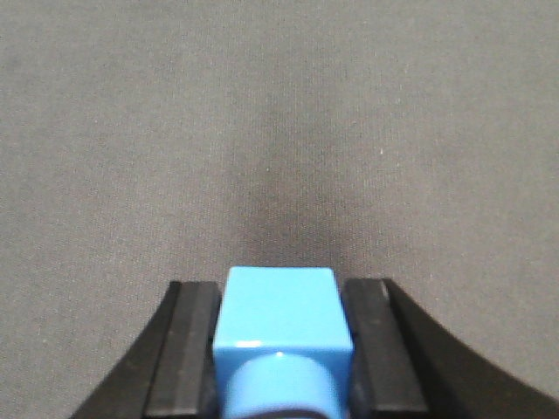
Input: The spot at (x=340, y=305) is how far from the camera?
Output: 0.095 m
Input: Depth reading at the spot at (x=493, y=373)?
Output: 0.073 m
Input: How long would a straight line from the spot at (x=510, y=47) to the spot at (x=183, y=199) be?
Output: 0.301 m
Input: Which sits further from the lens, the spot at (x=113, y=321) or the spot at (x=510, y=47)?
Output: The spot at (x=510, y=47)
